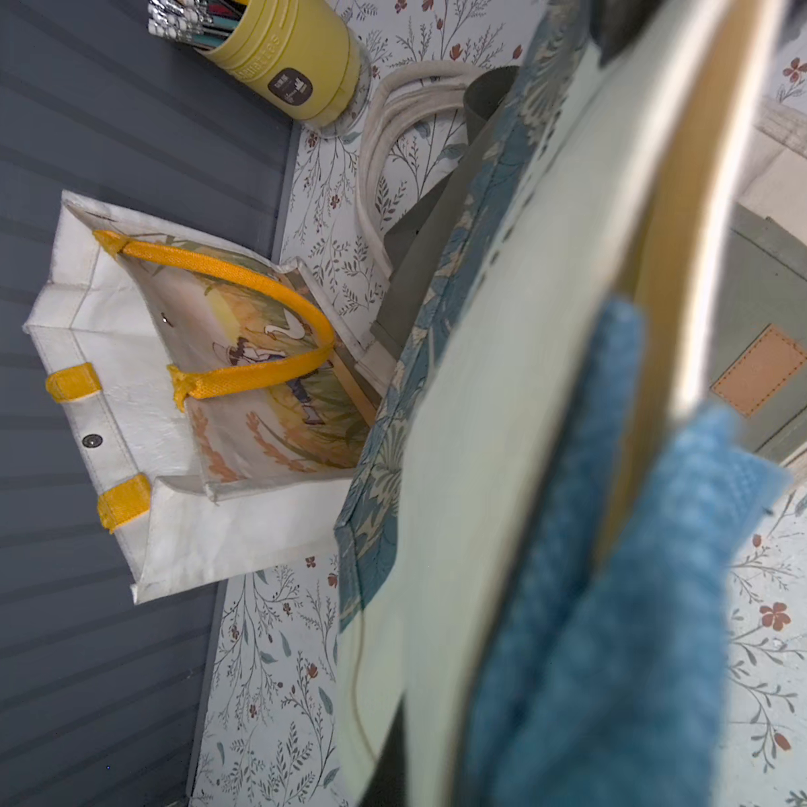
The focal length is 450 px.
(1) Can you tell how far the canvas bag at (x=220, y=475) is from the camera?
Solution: around 283 mm
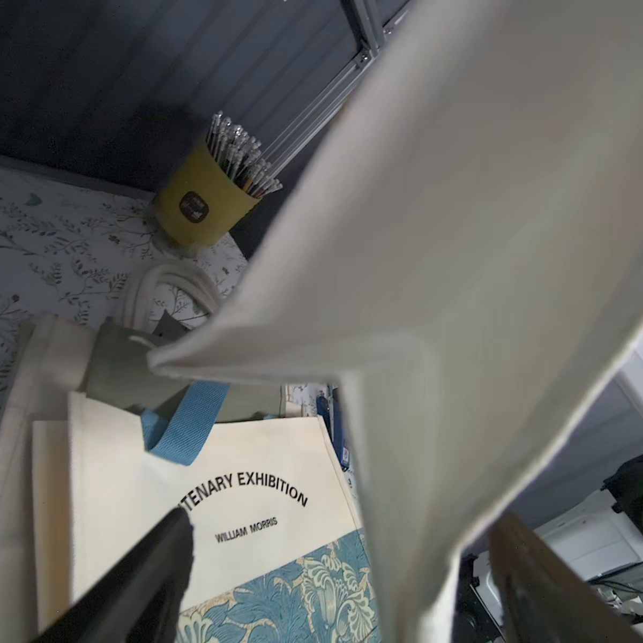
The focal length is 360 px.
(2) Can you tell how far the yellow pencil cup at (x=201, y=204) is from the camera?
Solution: around 521 mm
